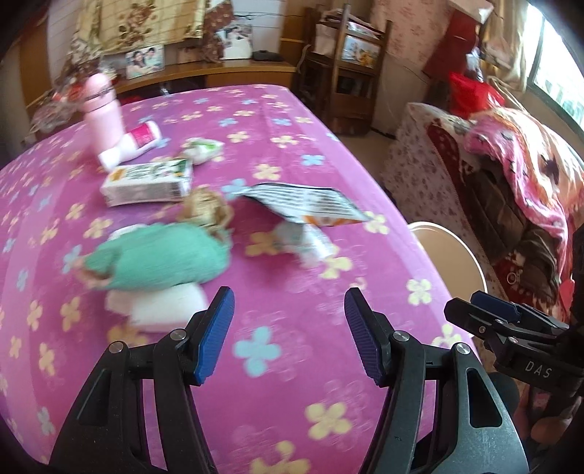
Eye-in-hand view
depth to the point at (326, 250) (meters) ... 0.21
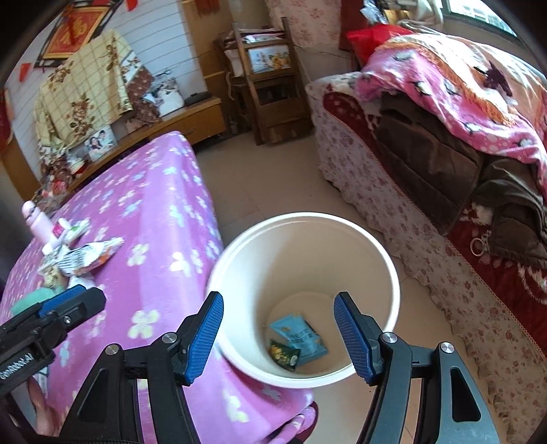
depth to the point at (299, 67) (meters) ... 1.02
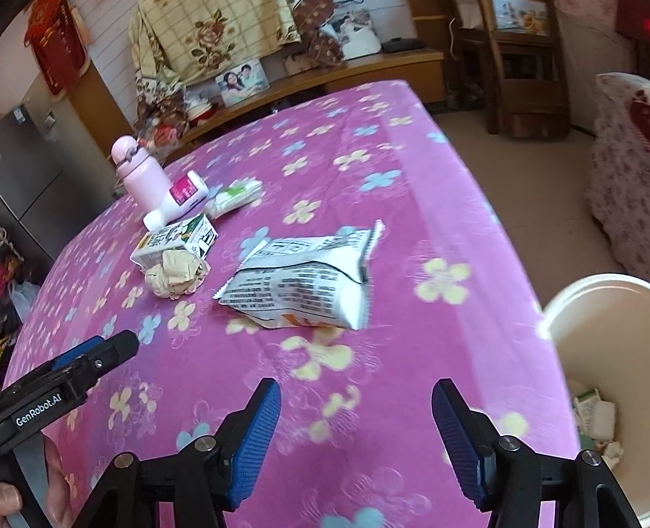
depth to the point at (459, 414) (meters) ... 0.08
